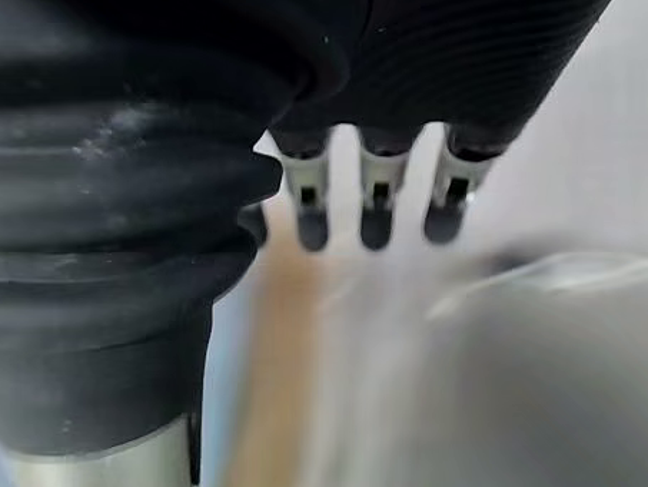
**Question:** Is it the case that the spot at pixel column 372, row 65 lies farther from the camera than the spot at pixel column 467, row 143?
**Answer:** no

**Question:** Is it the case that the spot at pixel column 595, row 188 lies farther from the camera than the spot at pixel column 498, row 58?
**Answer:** yes

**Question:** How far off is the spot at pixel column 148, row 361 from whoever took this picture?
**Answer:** 6.3 cm

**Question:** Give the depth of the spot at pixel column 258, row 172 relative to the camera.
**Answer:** 7.0 cm

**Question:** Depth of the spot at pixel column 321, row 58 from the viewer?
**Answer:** 6.9 cm

